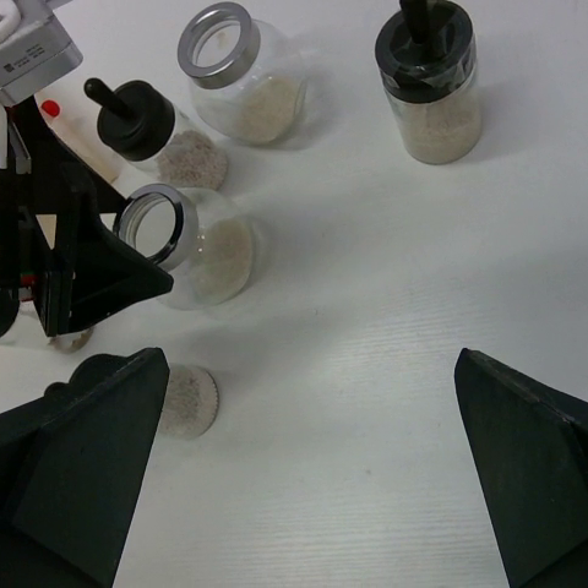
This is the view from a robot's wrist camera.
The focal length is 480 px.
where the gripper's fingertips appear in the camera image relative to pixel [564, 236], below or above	below
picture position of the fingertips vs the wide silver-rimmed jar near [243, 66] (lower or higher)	lower
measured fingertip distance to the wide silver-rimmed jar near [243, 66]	0.299 m
